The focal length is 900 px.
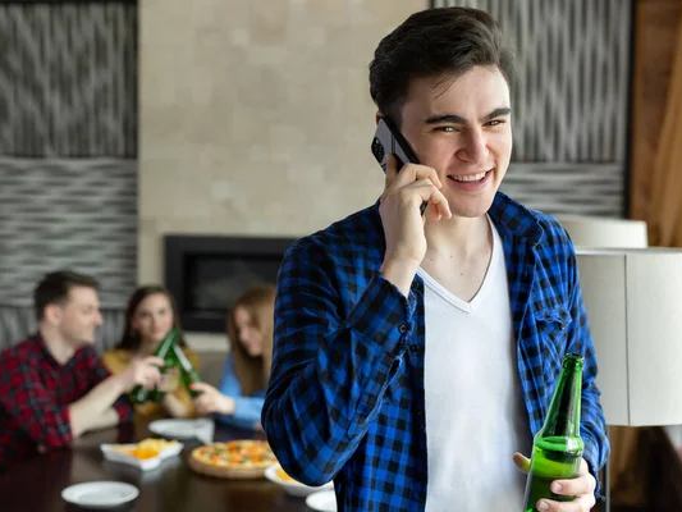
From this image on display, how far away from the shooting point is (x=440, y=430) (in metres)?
1.12

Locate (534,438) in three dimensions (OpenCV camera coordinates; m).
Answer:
(0.24, 0.23, 1.12)

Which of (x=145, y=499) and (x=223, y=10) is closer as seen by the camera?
(x=145, y=499)

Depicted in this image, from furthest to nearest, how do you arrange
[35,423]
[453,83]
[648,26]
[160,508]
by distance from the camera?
[648,26]
[35,423]
[160,508]
[453,83]

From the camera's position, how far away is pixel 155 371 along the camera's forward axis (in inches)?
119

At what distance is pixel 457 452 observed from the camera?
1.13 m

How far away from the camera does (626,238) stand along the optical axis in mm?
2545

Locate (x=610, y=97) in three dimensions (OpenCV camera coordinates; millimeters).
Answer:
(1392, -815, 4665)

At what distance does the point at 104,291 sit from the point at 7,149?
1046 millimetres

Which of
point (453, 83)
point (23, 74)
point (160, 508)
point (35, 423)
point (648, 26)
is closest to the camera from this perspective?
point (453, 83)

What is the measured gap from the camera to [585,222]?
2.52m

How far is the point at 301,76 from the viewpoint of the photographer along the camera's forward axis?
484 cm

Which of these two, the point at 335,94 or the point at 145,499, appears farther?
the point at 335,94

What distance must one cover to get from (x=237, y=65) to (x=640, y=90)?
2.12 meters

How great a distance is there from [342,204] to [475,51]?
3.73 meters

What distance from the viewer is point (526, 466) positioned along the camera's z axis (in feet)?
3.65

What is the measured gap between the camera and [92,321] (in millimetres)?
3205

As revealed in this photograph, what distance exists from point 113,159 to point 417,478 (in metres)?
4.53

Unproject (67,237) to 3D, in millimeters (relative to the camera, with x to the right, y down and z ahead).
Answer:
(-1651, -112, 5422)

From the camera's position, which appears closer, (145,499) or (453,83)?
(453,83)

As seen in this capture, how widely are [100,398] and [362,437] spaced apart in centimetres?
206

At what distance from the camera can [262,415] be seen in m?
1.06

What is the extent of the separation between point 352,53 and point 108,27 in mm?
1523
